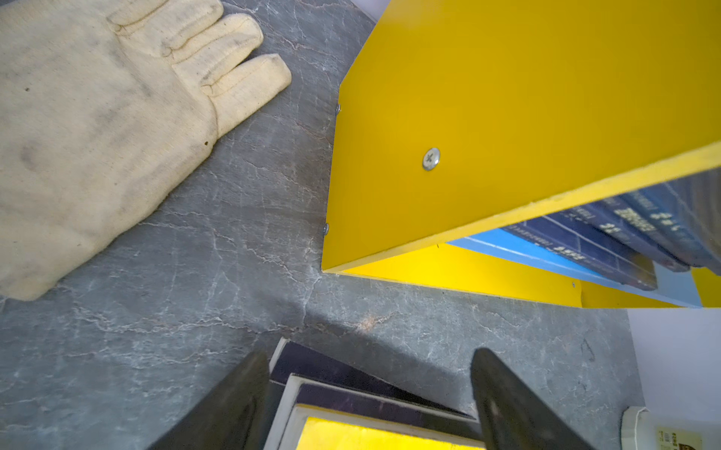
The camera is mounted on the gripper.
**From the gripper's fingertips, is the cream glove at 124,89 farther than 20 in away in a straight line? (yes/no)**
no

**Which way in the frame, right or left, does the dark book at 567,236 need to be nudged to align with the gripper?**
left

**Which way, up or down in the image, would the cream glove at 124,89 have to slide to end up at the dark book at 567,236?**
down

